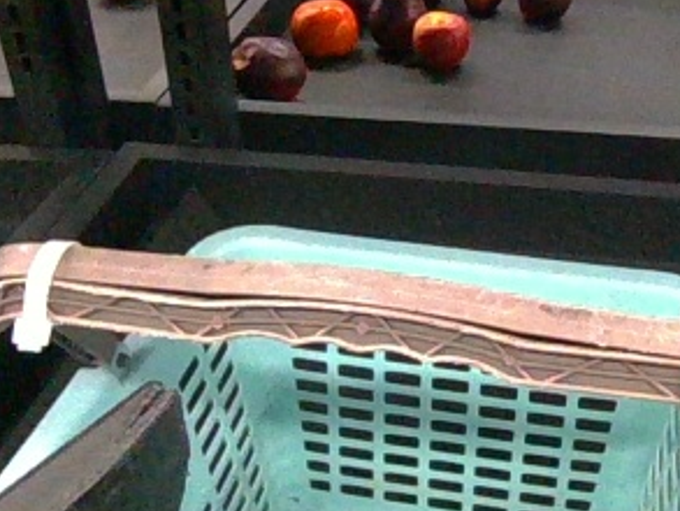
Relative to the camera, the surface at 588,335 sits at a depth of 0.268 meters.
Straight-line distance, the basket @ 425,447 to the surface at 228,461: 0.116 meters.
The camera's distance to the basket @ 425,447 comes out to 0.563 meters.
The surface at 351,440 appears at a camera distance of 0.576 meters.
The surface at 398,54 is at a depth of 1.261 meters.
